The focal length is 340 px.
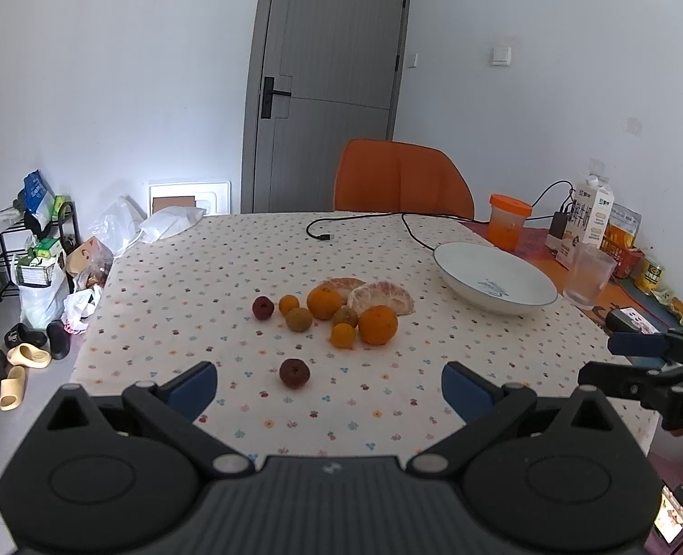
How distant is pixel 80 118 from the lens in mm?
1268

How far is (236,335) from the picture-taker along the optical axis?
0.340m

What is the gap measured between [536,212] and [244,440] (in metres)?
1.226

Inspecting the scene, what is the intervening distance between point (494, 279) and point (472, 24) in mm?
1394

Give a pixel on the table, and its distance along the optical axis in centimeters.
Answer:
(226, 271), 45.5 centimeters

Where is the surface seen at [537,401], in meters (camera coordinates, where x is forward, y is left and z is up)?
(0.083, -0.058, -0.036)

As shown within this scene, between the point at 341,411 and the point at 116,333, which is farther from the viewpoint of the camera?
the point at 116,333

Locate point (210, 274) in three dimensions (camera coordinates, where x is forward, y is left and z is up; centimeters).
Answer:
(44.3, 17.8, 0.5)

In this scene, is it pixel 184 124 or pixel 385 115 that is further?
pixel 385 115

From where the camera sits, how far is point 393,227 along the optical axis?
72.0cm

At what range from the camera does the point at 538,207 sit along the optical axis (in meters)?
1.082

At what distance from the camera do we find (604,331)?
0.439m

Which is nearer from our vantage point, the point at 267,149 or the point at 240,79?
the point at 240,79

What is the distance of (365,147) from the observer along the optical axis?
956 millimetres

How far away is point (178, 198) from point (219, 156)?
0.325 metres

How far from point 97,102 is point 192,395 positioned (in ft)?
6.405

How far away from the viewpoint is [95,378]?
0.796ft

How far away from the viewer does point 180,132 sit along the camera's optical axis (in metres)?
1.553
